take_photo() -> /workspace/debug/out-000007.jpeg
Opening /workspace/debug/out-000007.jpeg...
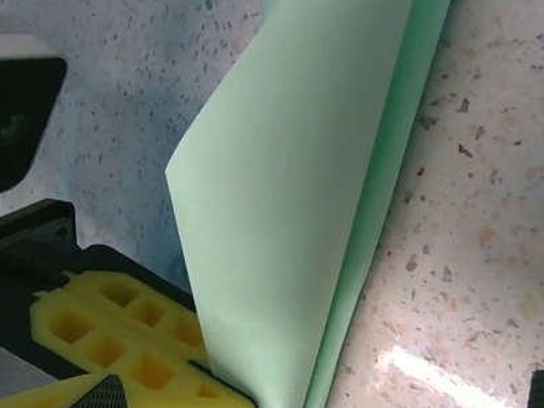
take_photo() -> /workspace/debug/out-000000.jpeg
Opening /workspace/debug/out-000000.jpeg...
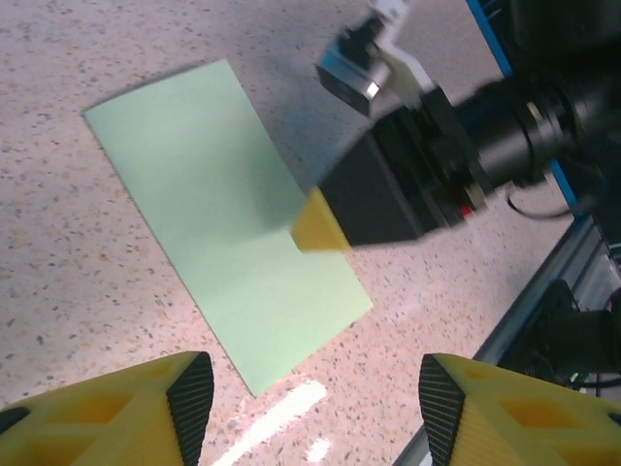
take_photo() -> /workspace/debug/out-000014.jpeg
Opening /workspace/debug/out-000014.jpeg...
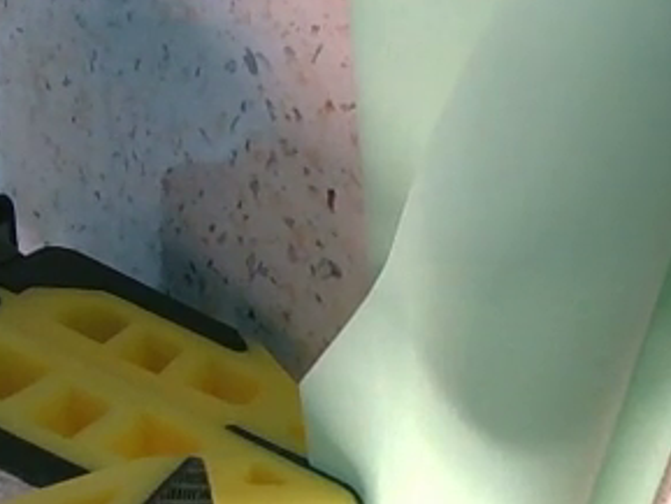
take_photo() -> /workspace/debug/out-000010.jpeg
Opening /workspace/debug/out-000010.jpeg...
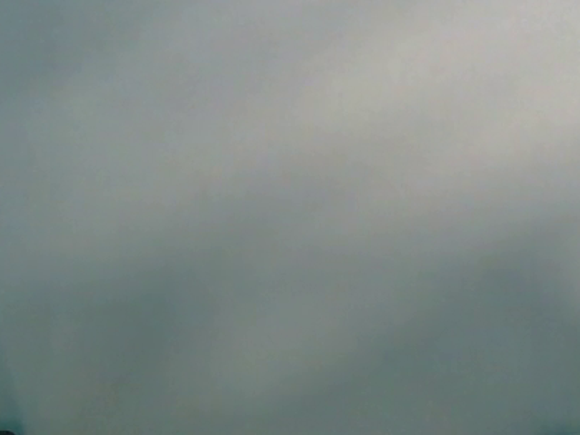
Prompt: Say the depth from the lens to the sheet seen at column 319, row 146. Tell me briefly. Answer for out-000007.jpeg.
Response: Looks like 11.5 cm.

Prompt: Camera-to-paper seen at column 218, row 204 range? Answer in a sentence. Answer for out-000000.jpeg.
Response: The depth is 24.5 cm.

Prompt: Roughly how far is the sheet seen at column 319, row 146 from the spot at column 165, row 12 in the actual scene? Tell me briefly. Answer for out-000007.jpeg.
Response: Looks like 11.9 cm.

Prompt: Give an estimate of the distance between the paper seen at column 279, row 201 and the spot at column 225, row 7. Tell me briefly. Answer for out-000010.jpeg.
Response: Somewhere around 3.1 cm.

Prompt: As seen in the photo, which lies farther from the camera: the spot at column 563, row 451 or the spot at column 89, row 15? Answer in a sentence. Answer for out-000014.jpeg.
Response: That's the spot at column 89, row 15.

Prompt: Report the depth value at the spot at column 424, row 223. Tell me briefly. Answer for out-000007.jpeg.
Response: Looks like 12.4 cm.

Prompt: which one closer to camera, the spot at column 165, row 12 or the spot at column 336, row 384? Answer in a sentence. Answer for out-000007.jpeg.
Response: I'd say the spot at column 336, row 384.

